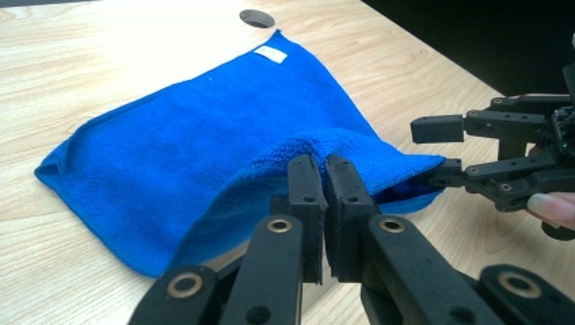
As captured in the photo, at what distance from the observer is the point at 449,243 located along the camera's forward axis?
9.72 inches

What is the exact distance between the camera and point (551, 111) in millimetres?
216

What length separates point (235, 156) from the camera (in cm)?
24.4

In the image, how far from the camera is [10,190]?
186 mm

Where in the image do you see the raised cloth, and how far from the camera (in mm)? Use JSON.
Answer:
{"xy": [204, 136], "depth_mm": 249}

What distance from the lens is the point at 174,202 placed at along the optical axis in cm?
20.6

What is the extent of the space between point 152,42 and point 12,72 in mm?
122

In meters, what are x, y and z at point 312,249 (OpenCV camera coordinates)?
(0.007, 0.023, 0.078)

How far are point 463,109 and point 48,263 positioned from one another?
45.4 centimetres

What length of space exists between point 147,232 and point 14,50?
22.1 centimetres

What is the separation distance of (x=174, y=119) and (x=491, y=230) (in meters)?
0.30

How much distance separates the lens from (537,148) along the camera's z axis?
21.2 cm

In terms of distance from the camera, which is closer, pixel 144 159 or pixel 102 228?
pixel 102 228

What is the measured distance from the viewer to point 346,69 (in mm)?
379

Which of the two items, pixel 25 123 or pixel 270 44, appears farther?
pixel 270 44

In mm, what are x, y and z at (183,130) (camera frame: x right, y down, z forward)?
(-88, -27, 248)

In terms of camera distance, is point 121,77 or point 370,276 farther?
point 121,77

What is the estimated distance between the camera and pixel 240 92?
29.6 centimetres
